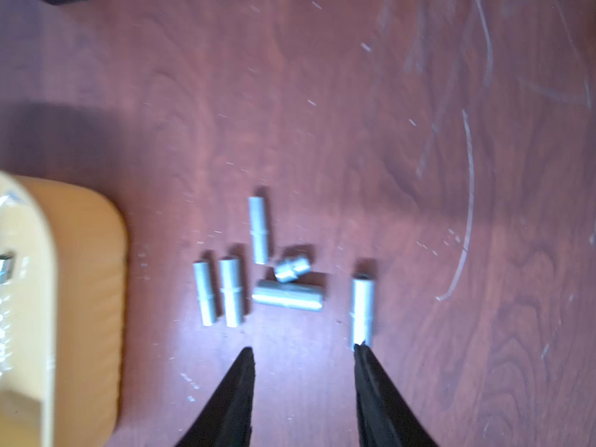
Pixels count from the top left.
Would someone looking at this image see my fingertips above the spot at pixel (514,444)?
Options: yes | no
yes
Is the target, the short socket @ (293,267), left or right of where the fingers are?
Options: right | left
left
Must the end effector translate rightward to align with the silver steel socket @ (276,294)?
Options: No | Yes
No
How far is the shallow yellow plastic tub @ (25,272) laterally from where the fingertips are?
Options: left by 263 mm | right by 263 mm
left by 263 mm
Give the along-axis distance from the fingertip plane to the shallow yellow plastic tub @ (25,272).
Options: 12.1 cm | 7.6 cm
12.1 cm
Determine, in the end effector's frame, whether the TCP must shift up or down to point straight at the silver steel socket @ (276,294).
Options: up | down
down
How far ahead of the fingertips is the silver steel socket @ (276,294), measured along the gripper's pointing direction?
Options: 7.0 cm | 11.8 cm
7.0 cm
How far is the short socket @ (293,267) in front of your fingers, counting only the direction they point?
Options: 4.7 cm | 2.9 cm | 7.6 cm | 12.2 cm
7.6 cm
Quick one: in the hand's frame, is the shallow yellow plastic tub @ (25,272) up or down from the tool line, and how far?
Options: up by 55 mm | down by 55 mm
down by 55 mm
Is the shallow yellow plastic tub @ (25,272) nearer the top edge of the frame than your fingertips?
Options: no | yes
yes
